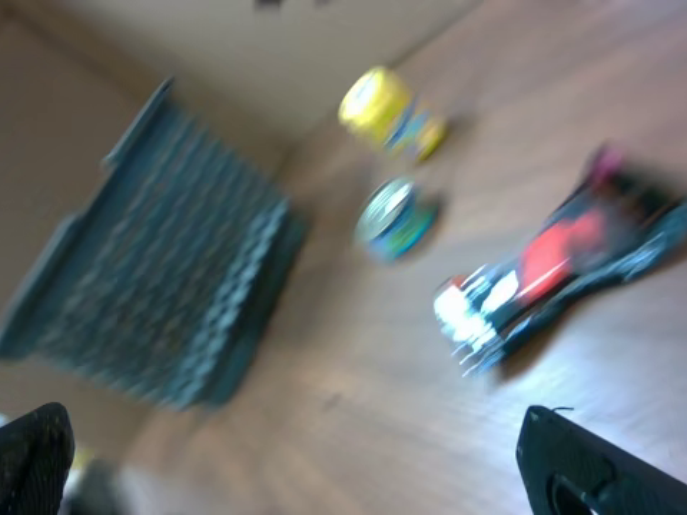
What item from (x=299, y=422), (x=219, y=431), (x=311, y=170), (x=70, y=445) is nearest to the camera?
(x=70, y=445)

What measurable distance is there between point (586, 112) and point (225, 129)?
2.768 feet

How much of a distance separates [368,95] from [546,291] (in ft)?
0.936

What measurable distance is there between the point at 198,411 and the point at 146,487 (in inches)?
5.96

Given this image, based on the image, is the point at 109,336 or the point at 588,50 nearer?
the point at 588,50

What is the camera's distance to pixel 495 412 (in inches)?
10.92

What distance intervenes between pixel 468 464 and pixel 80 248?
0.455 metres

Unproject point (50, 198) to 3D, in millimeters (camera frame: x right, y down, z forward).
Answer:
(-579, -118, 860)

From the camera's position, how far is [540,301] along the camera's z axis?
0.903ft

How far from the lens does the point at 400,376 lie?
0.360 metres

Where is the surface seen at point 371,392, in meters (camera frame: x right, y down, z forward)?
(0.021, 0.108, 0.376)

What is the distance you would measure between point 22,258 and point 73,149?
0.787 ft

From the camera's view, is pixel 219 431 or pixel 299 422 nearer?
pixel 299 422

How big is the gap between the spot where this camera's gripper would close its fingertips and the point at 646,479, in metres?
0.058

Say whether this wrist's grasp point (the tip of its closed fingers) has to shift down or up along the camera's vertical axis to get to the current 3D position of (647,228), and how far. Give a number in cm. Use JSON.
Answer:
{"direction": "up", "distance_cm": 5.0}

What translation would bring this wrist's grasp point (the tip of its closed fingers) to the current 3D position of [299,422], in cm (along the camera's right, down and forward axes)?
(-3.2, 12.1, 34.1)

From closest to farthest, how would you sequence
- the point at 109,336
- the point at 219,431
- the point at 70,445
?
the point at 70,445
the point at 109,336
the point at 219,431

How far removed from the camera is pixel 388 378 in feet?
1.214

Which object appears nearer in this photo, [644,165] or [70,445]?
[70,445]

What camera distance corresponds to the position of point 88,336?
508mm

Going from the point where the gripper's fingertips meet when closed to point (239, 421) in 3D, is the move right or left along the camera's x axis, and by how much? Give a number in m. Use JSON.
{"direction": "left", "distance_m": 0.113}

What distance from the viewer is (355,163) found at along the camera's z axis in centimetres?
68.0

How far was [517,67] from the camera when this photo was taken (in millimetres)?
462

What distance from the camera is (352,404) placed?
1.269ft

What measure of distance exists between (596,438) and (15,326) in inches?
21.71

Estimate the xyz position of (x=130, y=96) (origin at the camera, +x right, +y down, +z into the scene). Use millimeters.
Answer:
(-460, -349, 959)

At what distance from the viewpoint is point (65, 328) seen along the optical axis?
0.494m
